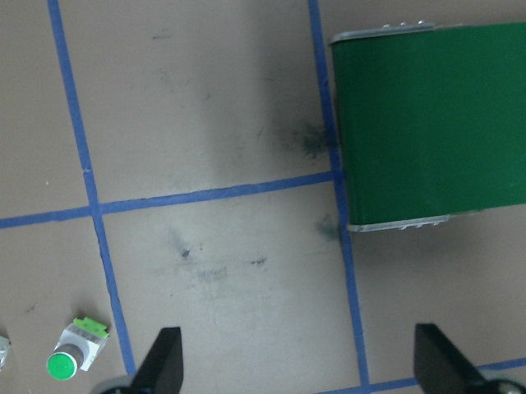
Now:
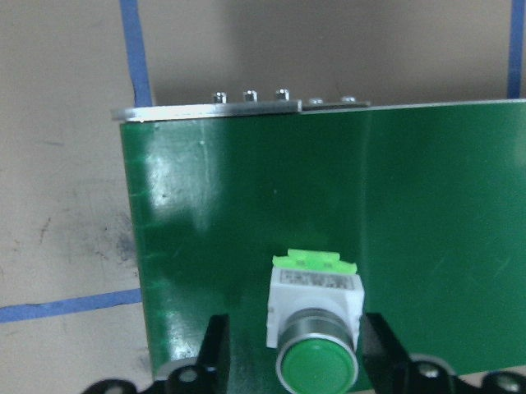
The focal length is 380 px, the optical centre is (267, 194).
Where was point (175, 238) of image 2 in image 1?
[364, 108]
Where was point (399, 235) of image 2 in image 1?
[496, 104]
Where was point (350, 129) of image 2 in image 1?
[462, 40]
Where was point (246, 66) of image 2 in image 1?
[382, 24]
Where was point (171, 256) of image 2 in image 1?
[361, 119]
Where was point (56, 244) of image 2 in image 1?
[266, 144]
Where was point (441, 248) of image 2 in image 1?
out of view
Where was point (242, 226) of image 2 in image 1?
[401, 101]
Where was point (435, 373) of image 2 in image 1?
on the gripper
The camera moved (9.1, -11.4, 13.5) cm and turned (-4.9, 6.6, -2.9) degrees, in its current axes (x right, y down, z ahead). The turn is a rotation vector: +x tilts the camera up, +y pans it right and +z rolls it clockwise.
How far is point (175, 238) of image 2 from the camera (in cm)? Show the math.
Same point in image 1: (364, 108)
Lens distortion: small
Without the rotation = (364, 108) rotated by (4.9, -6.6, 2.9) degrees = (325, 79)
Shift in y = 79 − 238 = -159 px
Pixels from centre = 79 − 194 = -115 px
Depth = (focal length × move down − pixels from centre × move ahead) / shift = (380 × (-11.4) − (-115) × 13.5) / (-159) = (-4332 − (-1552.5)) / (-159) = -2779.5 / (-159) = 17.5 cm
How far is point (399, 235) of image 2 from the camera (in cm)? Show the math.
Same point in image 1: (496, 104)
Lens distortion: small
Without the rotation = (496, 104) rotated by (4.9, -6.6, 2.9) degrees = (449, 86)
Shift in y = 86 − 235 = -149 px
Pixels from centre = 86 − 194 = -108 px
Depth = (focal length × move down − pixels from centre × move ahead) / shift = (380 × (-11.4) − (-108) × 13.5) / (-149) = (-4332 − (-1458)) / (-149) = -2874 / (-149) = 19.3 cm
